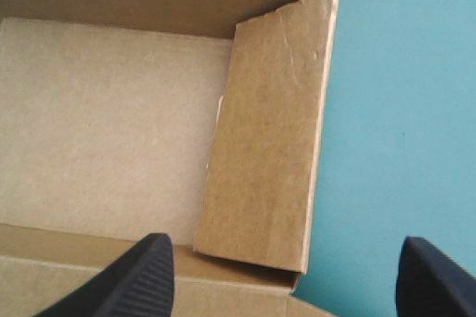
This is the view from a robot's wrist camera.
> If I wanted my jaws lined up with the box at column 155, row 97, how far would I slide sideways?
Left 10.5 centimeters
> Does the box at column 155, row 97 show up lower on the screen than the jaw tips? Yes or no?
No
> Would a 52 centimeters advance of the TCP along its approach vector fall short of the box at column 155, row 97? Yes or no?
No
